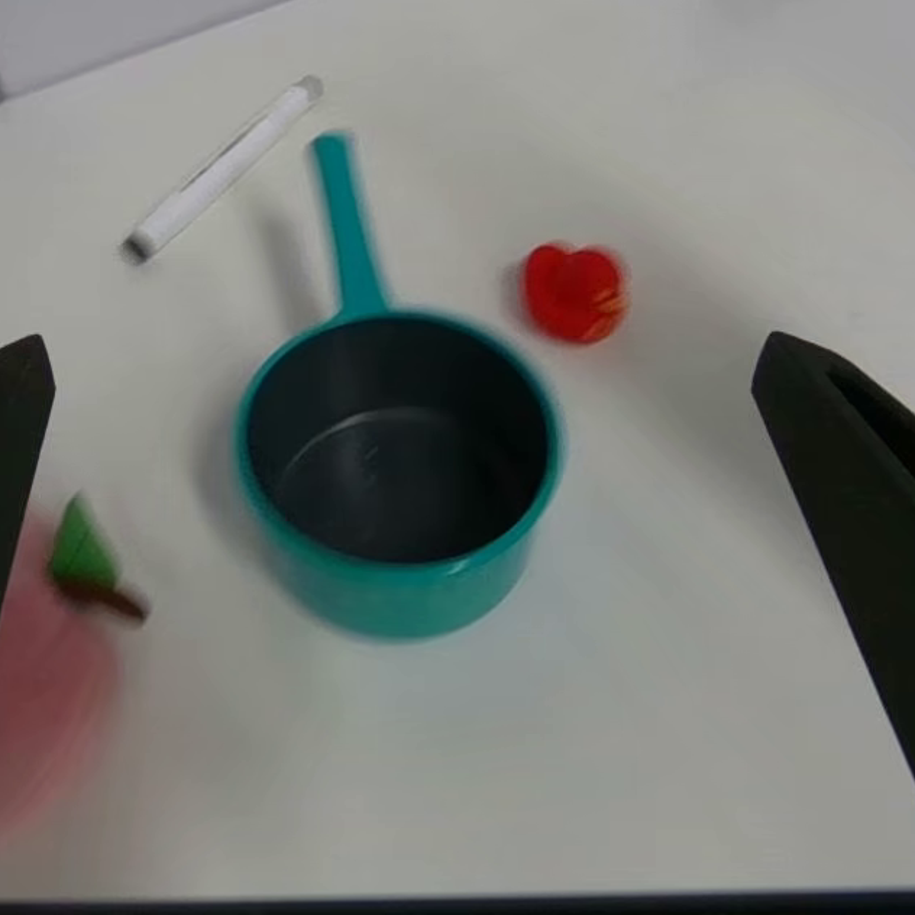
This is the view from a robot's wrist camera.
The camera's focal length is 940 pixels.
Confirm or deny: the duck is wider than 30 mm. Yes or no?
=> yes
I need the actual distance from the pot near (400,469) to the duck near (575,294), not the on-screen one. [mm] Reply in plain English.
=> ~107 mm
